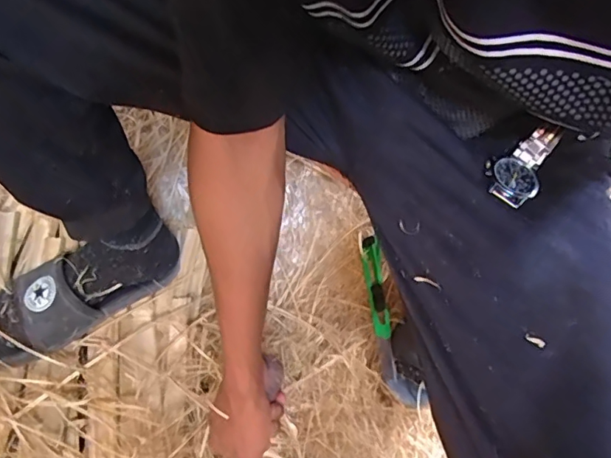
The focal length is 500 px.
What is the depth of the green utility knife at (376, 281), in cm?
69.6
